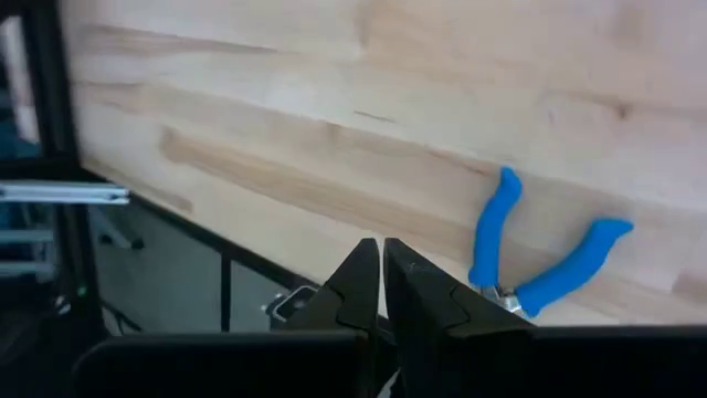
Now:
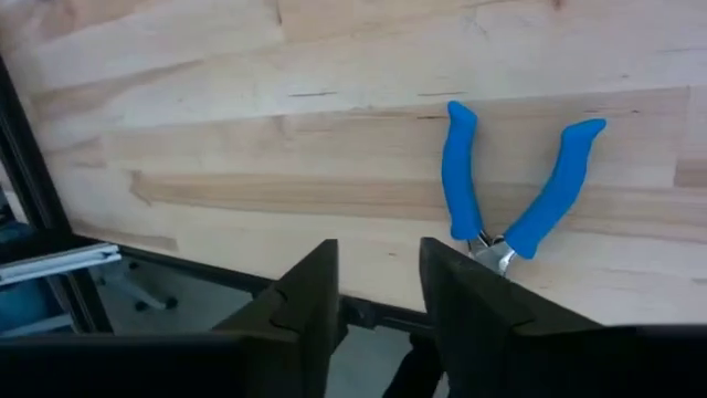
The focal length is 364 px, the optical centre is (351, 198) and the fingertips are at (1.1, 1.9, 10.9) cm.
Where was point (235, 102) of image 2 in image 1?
[296, 99]
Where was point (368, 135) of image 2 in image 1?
[416, 169]
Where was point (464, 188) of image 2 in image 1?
[494, 242]
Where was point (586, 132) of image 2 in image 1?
[614, 229]
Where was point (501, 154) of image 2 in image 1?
[532, 222]
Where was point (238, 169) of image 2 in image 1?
[279, 159]
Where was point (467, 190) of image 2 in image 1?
[495, 245]
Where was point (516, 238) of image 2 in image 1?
[525, 296]
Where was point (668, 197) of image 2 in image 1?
[666, 298]
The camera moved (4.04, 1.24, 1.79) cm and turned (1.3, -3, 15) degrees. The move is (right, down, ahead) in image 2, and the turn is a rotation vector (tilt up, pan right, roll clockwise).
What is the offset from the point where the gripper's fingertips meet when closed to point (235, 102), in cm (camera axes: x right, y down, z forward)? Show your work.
Same point in image 1: (296, 99)
Lens distortion: small
Without the rotation = (296, 99) rotated by (-1.3, 3, -15) degrees = (293, 123)
Parallax in x = 293 - 235 = 58 px
Pixels from centre = 293 - 351 = -58 px
Depth = (focal length * move right - pixels from centre * move ahead) / parallax = (364 * 4.04 - (-58) * 1.79) / 58 = (1470.56 - (-103.82)) / 58 = 1574.38 / 58 = 27.1 cm
Right of the camera = (x - centre x) * depth / focal length = (235 - 351) * 27.1 / 364 = -8.6 cm
Down from the camera = (y - centre y) * depth / focal length = (102 - 198) * 27.1 / 364 = -7.1 cm
From the fingertips = (right, down, depth) - fingertips = (-8.6, -7.1, 27.1) - (1.1, 1.9, 10.9) = (-9.7, -9.0, 16.2) cm
Between the fingers? no
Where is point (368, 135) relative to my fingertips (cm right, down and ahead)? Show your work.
Same point in image 1: (416, 169)
Lens distortion: small
Without the rotation = (416, 169) rotated by (-1.3, 3, -15) degrees = (427, 159)
Parallax in x = 427 - 368 = 59 px
Pixels from centre = 427 - 351 = 76 px
Depth = (focal length * move right - pixels from centre * move ahead) / parallax = (364 * 4.04 - 76 * 1.79) / 59 = (1470.56 - 136.04) / 59 = 1334.52 / 59 = 22.6 cm
Right of the camera = (x - centre x) * depth / focal length = (368 - 351) * 22.6 / 364 = 1.1 cm
Down from the camera = (y - centre y) * depth / focal length = (135 - 198) * 22.6 / 364 = -3.9 cm
From the fingertips = (right, down, depth) - fingertips = (1.1, -3.9, 22.6) - (1.1, 1.9, 10.9) = (0.0, -5.8, 11.7) cm
Between the fingers? no
